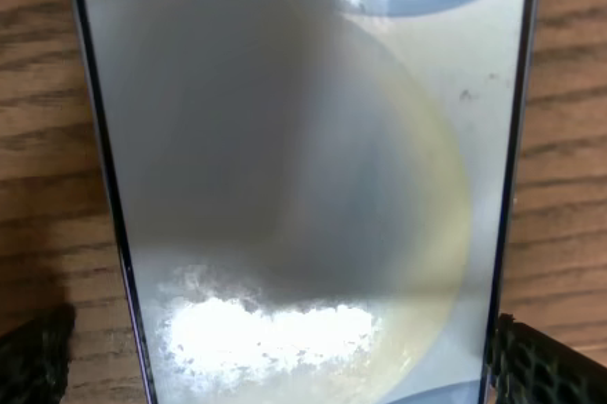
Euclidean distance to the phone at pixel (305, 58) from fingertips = 6 centimetres.
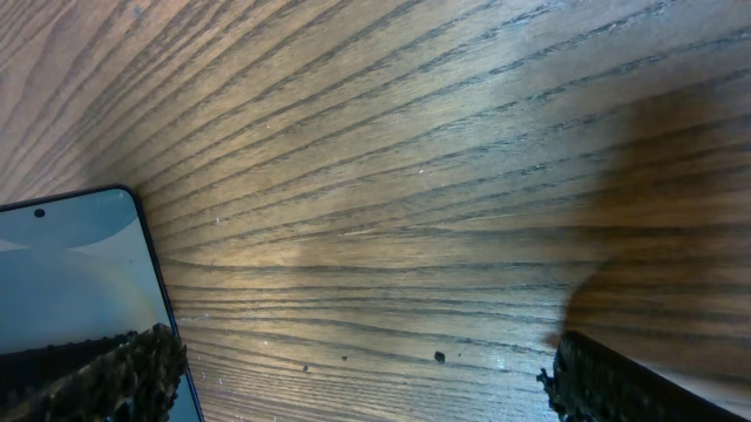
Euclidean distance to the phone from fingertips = 14 centimetres.
